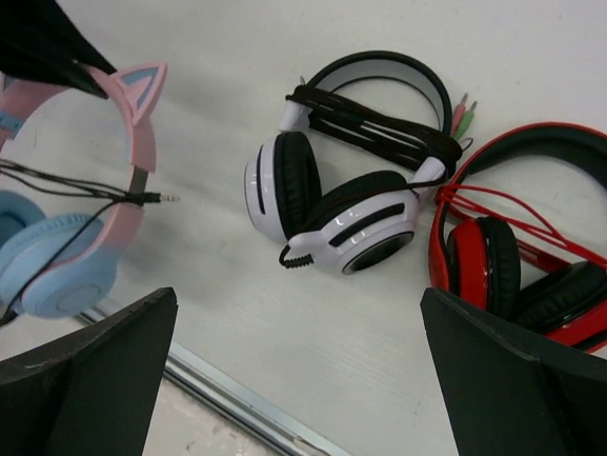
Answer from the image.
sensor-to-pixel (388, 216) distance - 303 mm
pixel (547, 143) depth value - 333 mm
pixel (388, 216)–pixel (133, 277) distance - 299 mm
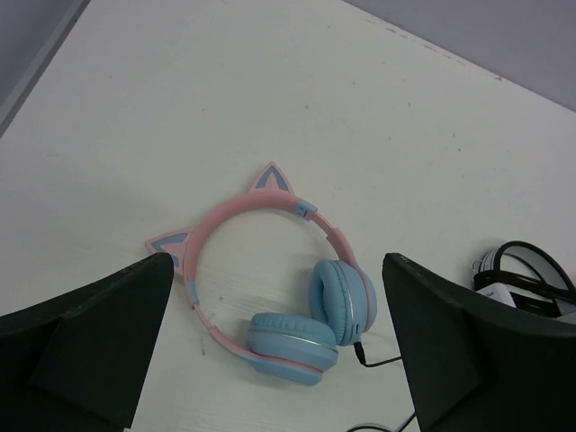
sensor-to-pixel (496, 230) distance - 516 mm
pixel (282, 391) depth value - 359 mm
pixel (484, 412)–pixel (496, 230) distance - 513 mm
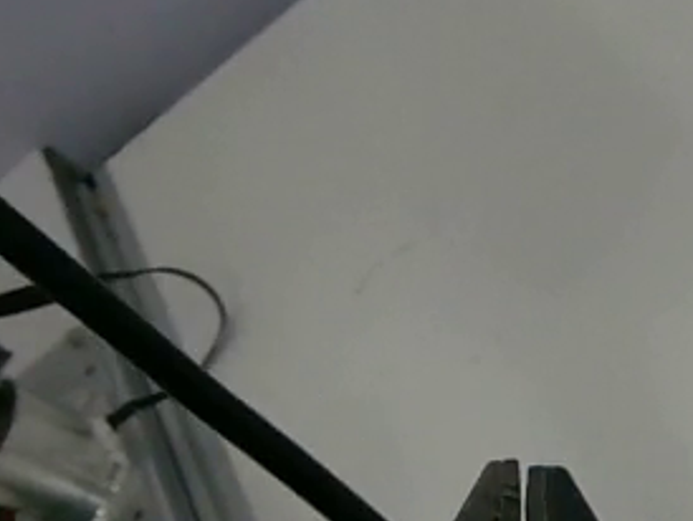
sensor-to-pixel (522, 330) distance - 504 mm
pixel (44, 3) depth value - 745 mm
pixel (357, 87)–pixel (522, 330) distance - 236 mm
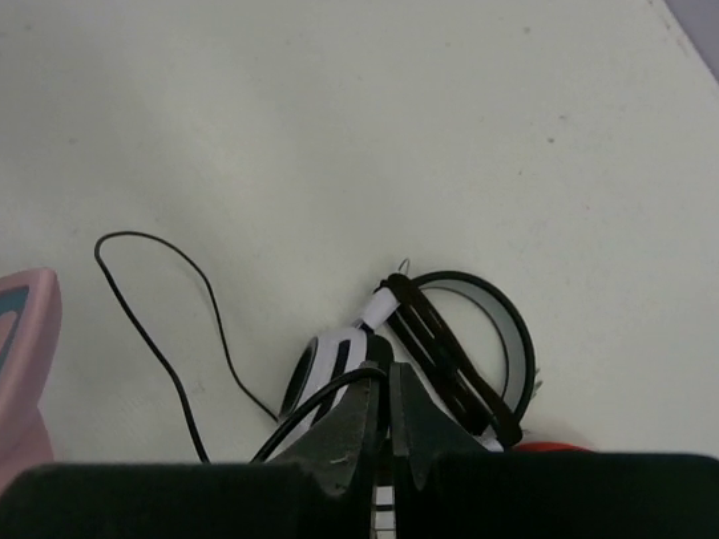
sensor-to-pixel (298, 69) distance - 438 mm
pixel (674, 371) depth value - 466 mm
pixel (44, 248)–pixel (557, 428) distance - 428 mm
